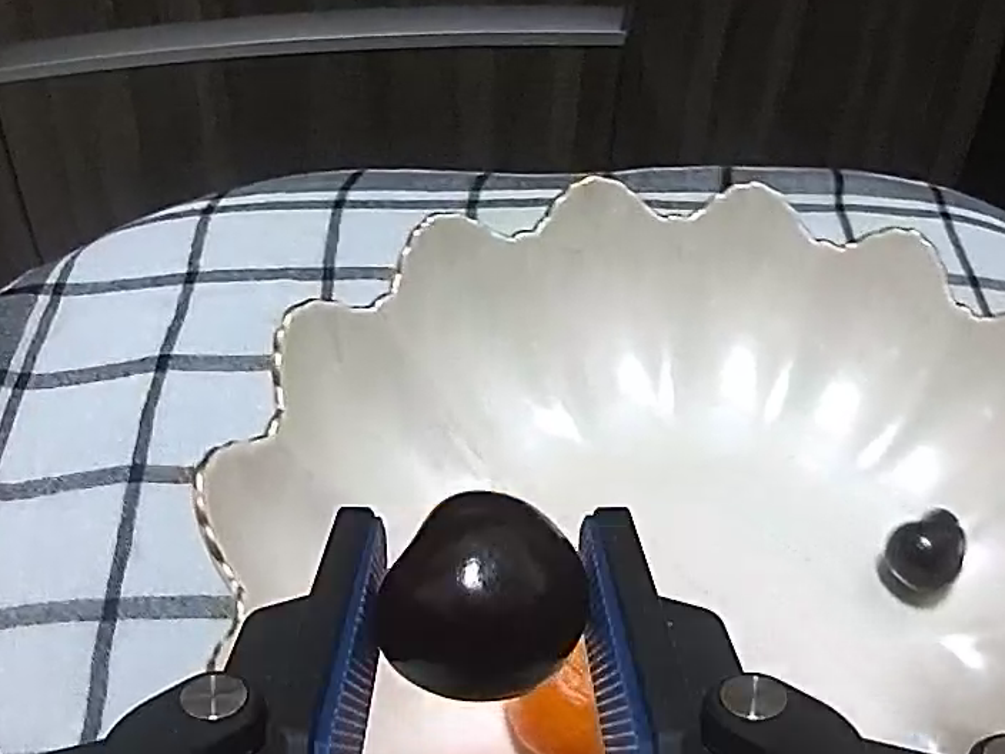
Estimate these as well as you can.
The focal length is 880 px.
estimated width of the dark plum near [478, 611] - 0.025 m.
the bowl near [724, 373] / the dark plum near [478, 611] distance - 0.233 m.
